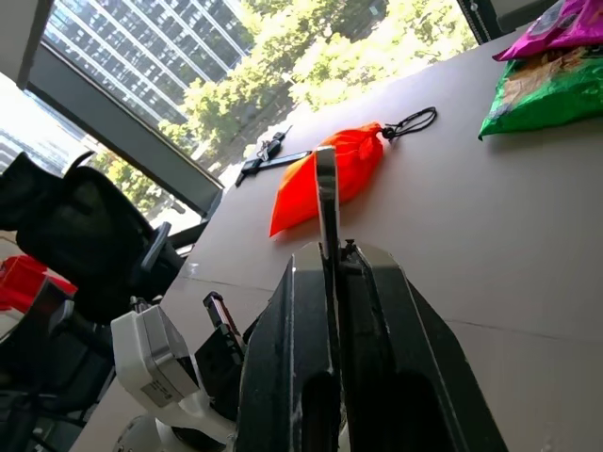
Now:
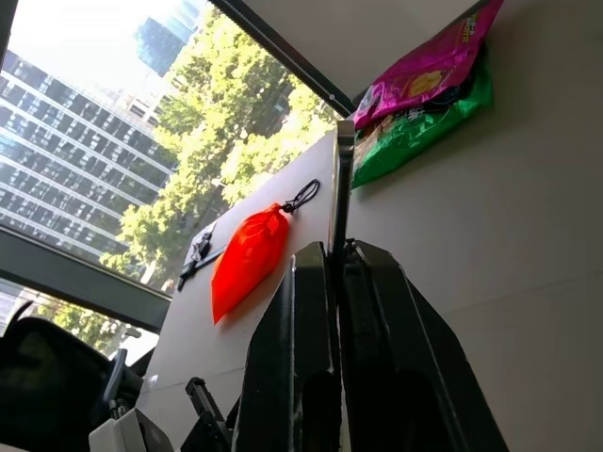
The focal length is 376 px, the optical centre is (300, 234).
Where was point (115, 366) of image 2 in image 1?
[157, 239]
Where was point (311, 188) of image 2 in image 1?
[424, 117]
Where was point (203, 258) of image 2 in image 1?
[270, 159]
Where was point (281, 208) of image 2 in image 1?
[380, 131]
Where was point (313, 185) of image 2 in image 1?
[428, 113]
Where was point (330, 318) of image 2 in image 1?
on the gripper
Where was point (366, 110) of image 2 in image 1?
[545, 33]
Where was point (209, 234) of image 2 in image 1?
[282, 135]
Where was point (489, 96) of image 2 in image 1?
out of view
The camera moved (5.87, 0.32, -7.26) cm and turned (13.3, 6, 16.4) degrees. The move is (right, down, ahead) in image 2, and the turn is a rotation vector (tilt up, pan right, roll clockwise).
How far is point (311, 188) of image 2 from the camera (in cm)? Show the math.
Same point in image 1: (424, 117)
Lens distortion: small
Without the rotation = (424, 117) rotated by (-13.3, -6, -16.4) degrees = (354, 186)
Disparity in x = 354 - 311 = 43 px
Pixels from centre = 354 - 300 = 54 px
Depth = (focal length · move right - pixels from centre · move ahead) / disparity = (376 · 5.87 - 54 · (-7.26)) / 43 = (2207.12 - (-392.04)) / 43 = 2599.16 / 43 = 60.4 cm
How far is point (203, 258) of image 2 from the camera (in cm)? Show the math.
Same point in image 1: (270, 159)
Lens distortion: small
Without the rotation = (270, 159) rotated by (-13.3, -6, -16.4) degrees = (223, 263)
Disparity in x = 223 - 203 = 20 px
Pixels from centre = 223 - 300 = -77 px
Depth = (focal length · move right - pixels from centre · move ahead) / disparity = (376 · 5.87 - (-77) · (-7.26)) / 20 = (2207.12 - 559.02) / 20 = 1648.1 / 20 = 82.4 cm
